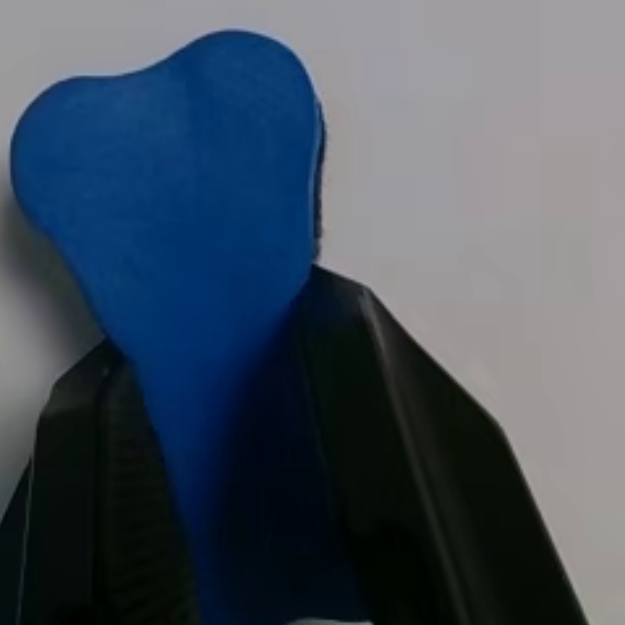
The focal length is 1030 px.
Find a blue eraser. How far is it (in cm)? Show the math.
Location: (168, 173)
Edges: (143, 72), (314, 616)
Span in the image = √((314 − 143)² + (616 − 72)²) = 570 px
Physical span ≈ 7.4 cm
Depth = focal length × physical span / span in the image = 1030 × 7.4 / 570 = 13.4 cm
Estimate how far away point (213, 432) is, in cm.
13.3
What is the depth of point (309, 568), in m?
0.132
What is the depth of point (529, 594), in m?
0.082
